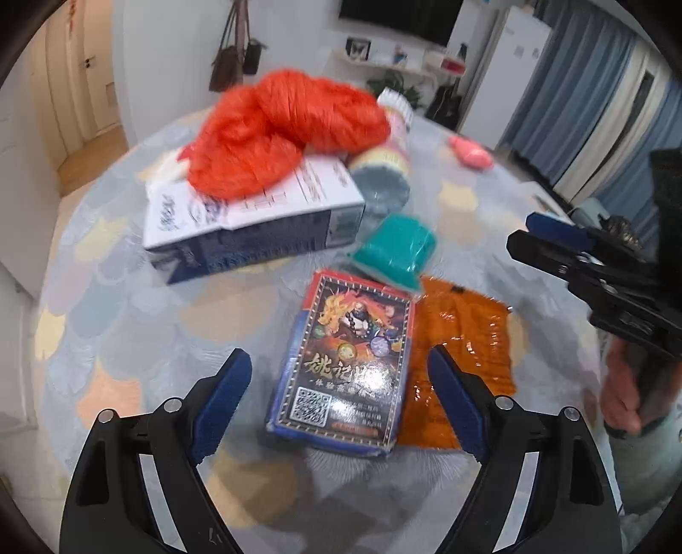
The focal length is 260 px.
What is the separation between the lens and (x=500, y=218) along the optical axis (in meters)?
0.243

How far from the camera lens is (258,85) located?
0.144m

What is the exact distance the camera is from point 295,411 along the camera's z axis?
104 millimetres

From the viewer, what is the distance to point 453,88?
6.127 ft

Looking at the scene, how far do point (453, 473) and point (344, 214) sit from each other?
0.167 metres

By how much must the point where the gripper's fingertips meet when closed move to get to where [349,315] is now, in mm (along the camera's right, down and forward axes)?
(4, -18, 2)

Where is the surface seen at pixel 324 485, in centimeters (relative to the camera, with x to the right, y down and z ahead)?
(-0.9, 10.0, 10.0)

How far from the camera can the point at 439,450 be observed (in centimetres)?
11.7

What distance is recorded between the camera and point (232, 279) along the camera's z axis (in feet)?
0.496

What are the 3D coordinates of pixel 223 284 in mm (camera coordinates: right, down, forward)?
(-71, 1, 148)

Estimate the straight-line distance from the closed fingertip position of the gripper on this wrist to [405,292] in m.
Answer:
0.048

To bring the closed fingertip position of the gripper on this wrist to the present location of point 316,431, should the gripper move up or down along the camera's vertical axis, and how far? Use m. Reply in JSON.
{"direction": "down", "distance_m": 0.030}

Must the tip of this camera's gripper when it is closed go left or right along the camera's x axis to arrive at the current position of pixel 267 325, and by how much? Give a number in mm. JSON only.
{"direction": "left", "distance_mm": 41}

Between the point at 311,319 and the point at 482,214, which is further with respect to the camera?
the point at 482,214

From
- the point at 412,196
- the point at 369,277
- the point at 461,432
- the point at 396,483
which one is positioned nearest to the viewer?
the point at 461,432

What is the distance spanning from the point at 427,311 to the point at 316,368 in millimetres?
78

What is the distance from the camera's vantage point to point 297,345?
121 mm

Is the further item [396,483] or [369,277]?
[369,277]

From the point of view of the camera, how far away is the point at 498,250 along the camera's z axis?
214 mm

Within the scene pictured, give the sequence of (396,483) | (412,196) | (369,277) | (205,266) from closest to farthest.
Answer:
(396,483) < (205,266) < (369,277) < (412,196)

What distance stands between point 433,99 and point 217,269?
2708mm

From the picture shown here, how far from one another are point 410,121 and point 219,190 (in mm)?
302

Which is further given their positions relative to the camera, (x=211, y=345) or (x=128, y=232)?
(x=128, y=232)

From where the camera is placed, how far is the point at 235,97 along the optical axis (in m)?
0.143

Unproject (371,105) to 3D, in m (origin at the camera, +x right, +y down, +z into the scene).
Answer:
(0.022, -0.132, 0.163)

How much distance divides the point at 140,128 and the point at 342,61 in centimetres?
139.8

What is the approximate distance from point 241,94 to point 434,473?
273 millimetres
